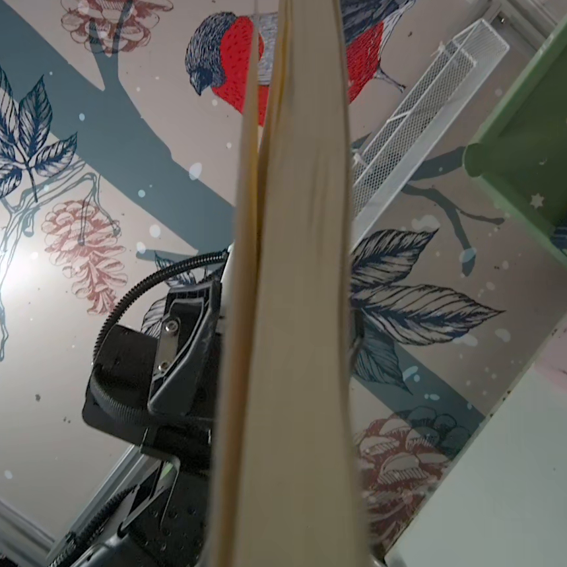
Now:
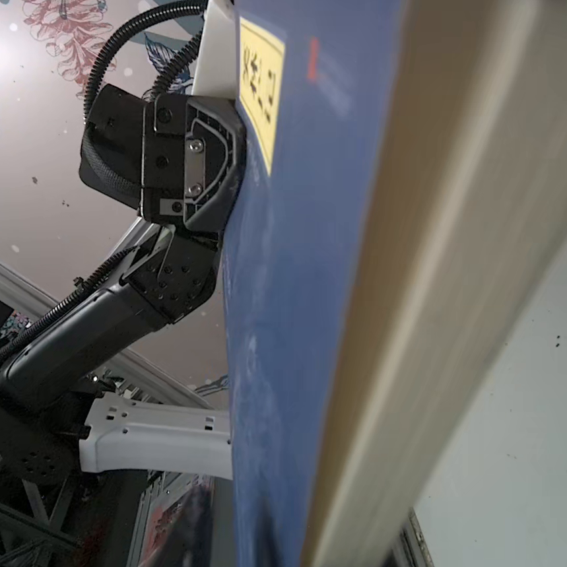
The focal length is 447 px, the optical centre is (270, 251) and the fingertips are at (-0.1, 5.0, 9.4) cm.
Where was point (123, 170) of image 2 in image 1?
[130, 402]
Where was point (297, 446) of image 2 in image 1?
out of view
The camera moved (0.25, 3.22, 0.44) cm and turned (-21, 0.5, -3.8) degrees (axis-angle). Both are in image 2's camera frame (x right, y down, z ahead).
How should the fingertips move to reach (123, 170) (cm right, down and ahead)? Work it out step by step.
In image 1: (130, 402)
Lens distortion: small, but non-square pixels can throw off triangulation
Estimated depth ≈ 32.0 cm
Right of the camera ≈ -10.6 cm
Down from the camera ≈ -5.4 cm
From the fingertips = (right, down, depth) − fingertips = (-10.6, -5.4, 32.0) − (-0.1, 5.0, 9.4) = (-10.5, -10.4, 22.6) cm
Between the fingers? no
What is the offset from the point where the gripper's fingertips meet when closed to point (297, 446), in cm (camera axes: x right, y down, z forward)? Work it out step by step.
In image 1: out of view, so can't triangulate
Estimated depth ≈ 6.9 cm
Right of the camera ≈ 0.4 cm
Down from the camera ≈ 2.8 cm
From the fingertips = (right, down, depth) − fingertips = (0.4, 2.8, 6.9) − (-0.1, 5.0, 9.4) = (0.5, -2.2, -2.5) cm
Between the fingers? no
